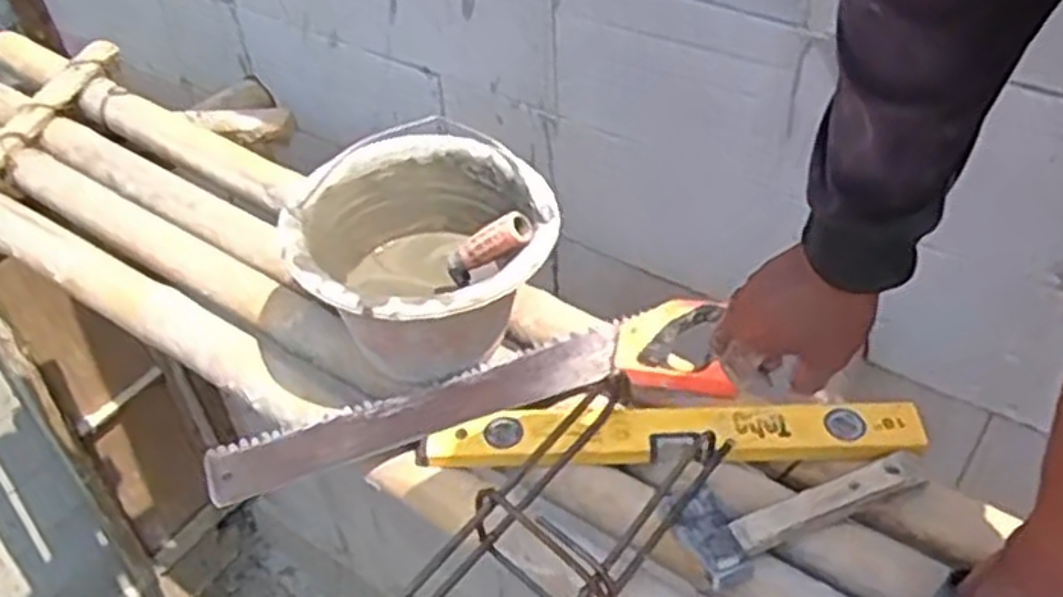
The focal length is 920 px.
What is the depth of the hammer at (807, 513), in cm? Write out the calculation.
Edge pixels: (701, 565), (907, 454)
Physical size parallel to the image plane ≈ 20.6 cm
Size in the image = √((907 - 701)² + (565 - 454)²) = 234 px
Depth = focal length · physical size / size in the image = 920 · 20.6 / 234 = 81.0 cm
